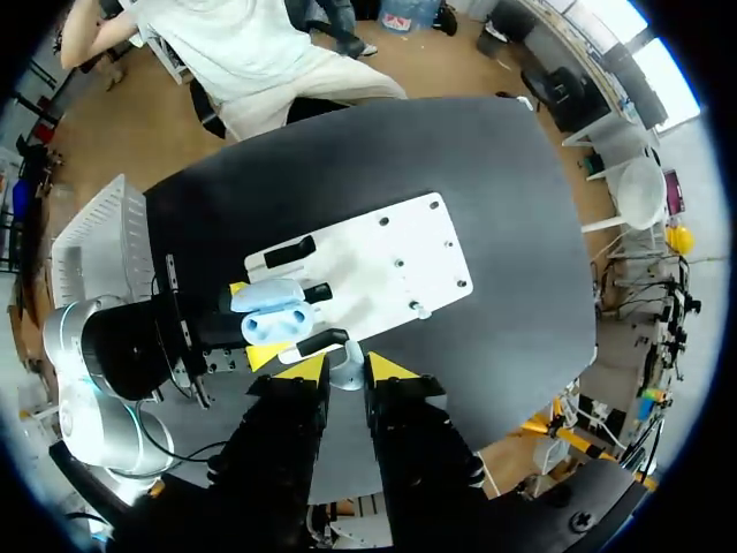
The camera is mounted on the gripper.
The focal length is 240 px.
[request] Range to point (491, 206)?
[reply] Point (491, 206) sits about 13.9in away.
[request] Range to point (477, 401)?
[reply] Point (477, 401) sits about 13.3in away.
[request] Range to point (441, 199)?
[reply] Point (441, 199) sits about 13.4in away.
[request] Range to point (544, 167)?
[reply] Point (544, 167) sits about 14.6in away.
